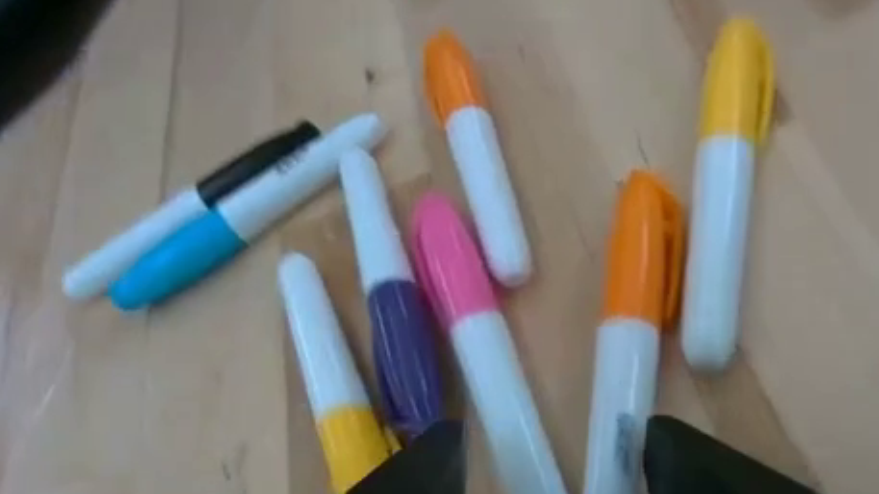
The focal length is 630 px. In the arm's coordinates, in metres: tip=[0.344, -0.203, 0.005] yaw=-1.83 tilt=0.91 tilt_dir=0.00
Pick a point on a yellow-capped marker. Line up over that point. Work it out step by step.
Yellow-capped marker: pixel (737, 91)
Where the gripper would land: (573, 464)
Error right in the picture ~ 0.044 m
Error up in the picture ~ 0.080 m
Picture right, in the arm's axes = (cos(yaw), sin(yaw)) = (cos(-1.83), sin(-1.83)) = (-0.256, -0.967)
Picture up, in the arm's axes = (-sin(yaw), cos(yaw)) = (0.967, -0.256)
Move = error right * picture right + error up * picture up = 0.044 * (-0.256, -0.967) + 0.080 * (0.967, -0.256) = (0.066, -0.063) m
New position = tip + move = (0.344, -0.203) + (0.066, -0.063) = (0.410, -0.266) m
Length of the move = sqrt(0.066**2 + (-0.063)**2) = 0.091 m
Lined up already (within 0.02 m)? 0.091 >= 0.02, so no
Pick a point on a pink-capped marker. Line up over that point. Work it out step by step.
Pink-capped marker: pixel (454, 279)
Where the gripper would land: (573, 464)
Error right in the picture ~ -0.021 m
Error up in the picture ~ 0.042 m
Picture right, in the arm's axes = (cos(yaw), sin(yaw)) = (cos(-1.83), sin(-1.83)) = (-0.256, -0.967)
Picture up, in the arm's axes = (-sin(yaw), cos(yaw)) = (0.967, -0.256)
Move = error right * picture right + error up * picture up = -0.021 * (-0.256, -0.967) + 0.042 * (0.967, -0.256) = (0.046, 0.010) m
New position = tip + move = (0.344, -0.203) + (0.046, 0.010) = (0.390, -0.193) m
Length of the move = sqrt(0.046**2 + 0.010**2) = 0.047 m
Lined up already (within 0.02 m)? 0.047 >= 0.02, so no
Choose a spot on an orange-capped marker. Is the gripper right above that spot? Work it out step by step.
Orange-capped marker: pixel (647, 231)
Where the gripper would land: (573, 464)
Error right in the picture ~ 0.020 m
Error up in the picture ~ 0.047 m
Picture right, in the arm's axes = (cos(yaw), sin(yaw)) = (cos(-1.83), sin(-1.83)) = (-0.256, -0.967)
Picture up, in the arm's axes = (-sin(yaw), cos(yaw)) = (0.967, -0.256)
Move = error right * picture right + error up * picture up = 0.020 * (-0.256, -0.967) + 0.047 * (0.967, -0.256) = (0.040, -0.031) m
New position = tip + move = (0.344, -0.203) + (0.040, -0.031) = (0.384, -0.234) m
Length of the move = sqrt(0.040**2 + (-0.031)**2) = 0.051 m
Lined up (within 0.02 m)? 0.051 >= 0.02, so no
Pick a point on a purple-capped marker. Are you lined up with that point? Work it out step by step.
Purple-capped marker: pixel (404, 327)
Where the gripper would land: (573, 464)
Error right in the picture ~ -0.033 m
Error up in the picture ~ 0.033 m
Picture right, in the arm's axes = (cos(yaw), sin(yaw)) = (cos(-1.83), sin(-1.83)) = (-0.256, -0.967)
Picture up, in the arm's axes = (-sin(yaw), cos(yaw)) = (0.967, -0.256)
Move = error right * picture right + error up * picture up = -0.033 * (-0.256, -0.967) + 0.033 * (0.967, -0.256) = (0.040, 0.023) m
New position = tip + move = (0.344, -0.203) + (0.040, 0.023) = (0.384, -0.180) m
Length of the move = sqrt(0.040**2 + 0.023**2) = 0.046 m
Lined up (within 0.02 m)? 0.046 >= 0.02, so no
